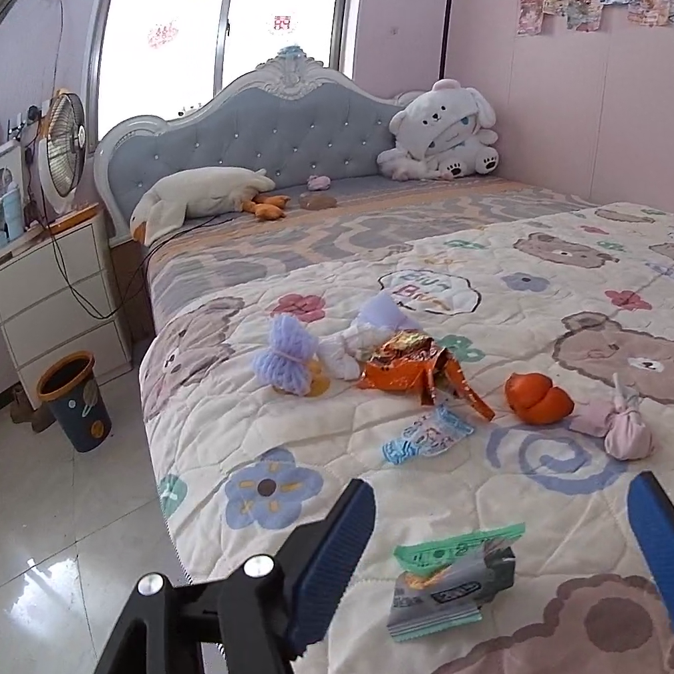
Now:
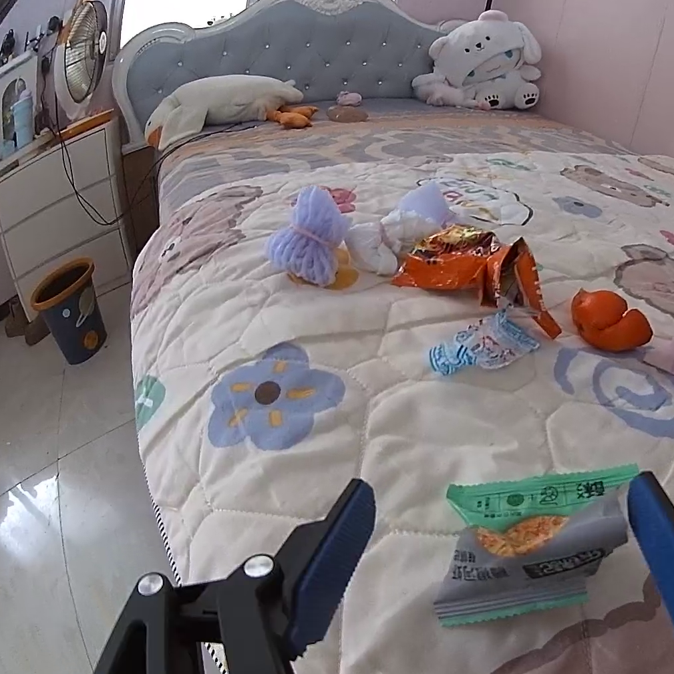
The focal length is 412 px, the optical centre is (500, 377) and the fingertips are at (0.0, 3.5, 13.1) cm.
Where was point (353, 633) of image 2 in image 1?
[336, 649]
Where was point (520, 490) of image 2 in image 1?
[442, 546]
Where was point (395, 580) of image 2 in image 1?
[362, 613]
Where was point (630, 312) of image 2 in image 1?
[553, 389]
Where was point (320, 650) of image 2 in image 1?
[315, 661]
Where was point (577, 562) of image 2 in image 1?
[463, 591]
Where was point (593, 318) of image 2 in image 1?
[521, 399]
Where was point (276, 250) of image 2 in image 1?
[261, 368]
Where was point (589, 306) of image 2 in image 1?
[518, 388]
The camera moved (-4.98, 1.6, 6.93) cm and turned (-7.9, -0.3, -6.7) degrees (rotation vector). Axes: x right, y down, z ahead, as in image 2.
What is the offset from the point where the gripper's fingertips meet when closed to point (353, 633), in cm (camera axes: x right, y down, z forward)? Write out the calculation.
Same point in image 1: (336, 649)
Lens distortion: too large to triangulate
Estimated depth ~ 12.7 cm
Right of the camera ~ -5.6 cm
Down from the camera ~ 9.7 cm
Offset = (right, down, depth) - fingertips = (-5.6, 9.7, 12.7) - (0.0, 3.5, 13.1) = (-5.6, 6.2, -0.4) cm
Would closing now pinch that exact spot? no
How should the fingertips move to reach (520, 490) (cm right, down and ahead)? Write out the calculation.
Same point in image 1: (442, 546)
Lens distortion: too large to triangulate
Estimated depth ~ 13.5 cm
Right of the camera = (x - centre x) * depth / focal length = (520 - 500) * 13.5 / 412 = 0.7 cm
Down from the camera = (y - centre y) * depth / focal length = (490 - 377) * 13.5 / 412 = 3.7 cm
Offset = (right, down, depth) - fingertips = (0.7, 3.7, 13.5) - (0.0, 3.5, 13.1) = (0.7, 0.2, 0.4) cm
Would closing now pinch that exact spot? yes
